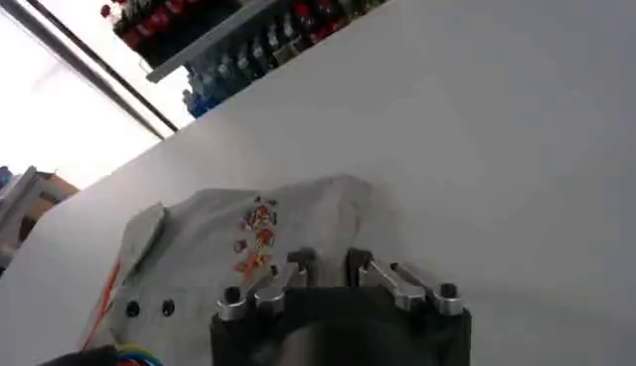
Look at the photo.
Of the shirt at (220, 239) and the surface at (579, 84), the more remote from the camera is the shirt at (220, 239).
Of the surface at (552, 145) and the surface at (196, 28), the more remote from the camera is the surface at (196, 28).
Of the surface at (555, 27) and the surface at (46, 311), the more remote from the camera is the surface at (46, 311).
Of the surface at (400, 155) and the surface at (92, 149), the more remote from the camera is the surface at (92, 149).
The surface at (196, 28) and the shirt at (220, 239) sit about 1.108 meters from each other.
